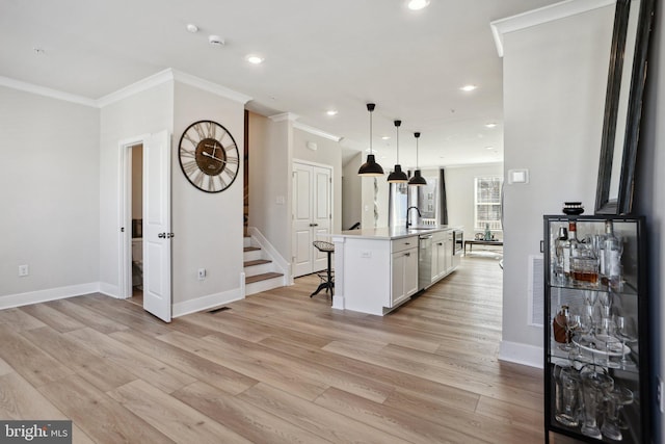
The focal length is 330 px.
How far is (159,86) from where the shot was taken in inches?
149

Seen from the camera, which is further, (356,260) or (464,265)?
(464,265)

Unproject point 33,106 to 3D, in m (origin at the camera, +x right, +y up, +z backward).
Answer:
(-3.63, 1.40, -4.06)

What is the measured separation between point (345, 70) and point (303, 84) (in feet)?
2.13

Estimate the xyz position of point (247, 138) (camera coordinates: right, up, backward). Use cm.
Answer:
(-149, 146, -588)

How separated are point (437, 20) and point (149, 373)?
3426 mm

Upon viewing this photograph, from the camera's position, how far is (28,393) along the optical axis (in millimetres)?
2109

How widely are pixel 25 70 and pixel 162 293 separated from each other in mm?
2812

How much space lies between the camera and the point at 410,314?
382cm

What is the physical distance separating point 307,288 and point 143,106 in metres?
3.23

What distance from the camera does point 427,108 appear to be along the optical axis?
4906mm

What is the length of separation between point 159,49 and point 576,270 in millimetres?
3682

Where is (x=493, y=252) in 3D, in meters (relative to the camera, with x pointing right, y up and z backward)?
(4.55, -0.85, -9.45)

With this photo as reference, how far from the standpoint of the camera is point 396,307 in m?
4.03

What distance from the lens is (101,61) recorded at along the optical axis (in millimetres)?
3361

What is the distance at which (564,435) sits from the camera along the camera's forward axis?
163 cm

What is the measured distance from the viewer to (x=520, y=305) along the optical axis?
8.46 feet

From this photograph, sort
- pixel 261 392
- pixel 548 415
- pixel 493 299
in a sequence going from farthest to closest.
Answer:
pixel 493 299 > pixel 261 392 > pixel 548 415

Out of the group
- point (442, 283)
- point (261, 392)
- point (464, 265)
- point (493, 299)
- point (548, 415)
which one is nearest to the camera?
point (548, 415)

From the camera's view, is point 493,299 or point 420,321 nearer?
point 420,321

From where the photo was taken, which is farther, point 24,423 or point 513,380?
point 513,380

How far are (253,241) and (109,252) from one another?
2.01 meters

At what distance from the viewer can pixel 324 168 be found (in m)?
6.54
